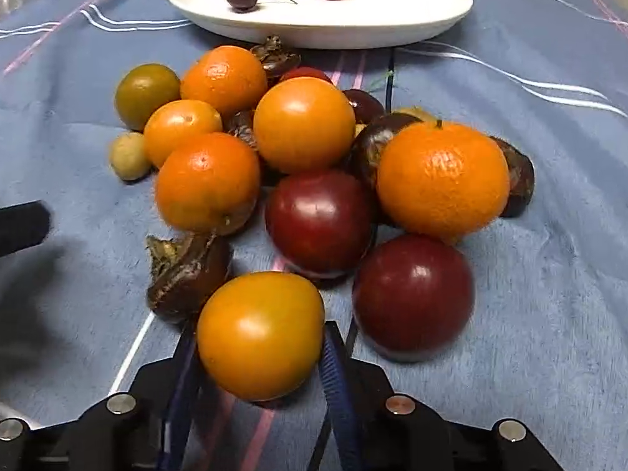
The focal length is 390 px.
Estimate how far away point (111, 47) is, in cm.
27.7
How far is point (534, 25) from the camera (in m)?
0.271
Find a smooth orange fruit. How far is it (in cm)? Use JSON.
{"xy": [260, 333], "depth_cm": 9.8}
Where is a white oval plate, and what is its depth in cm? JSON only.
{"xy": [323, 38], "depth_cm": 20.2}
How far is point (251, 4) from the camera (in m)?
0.266
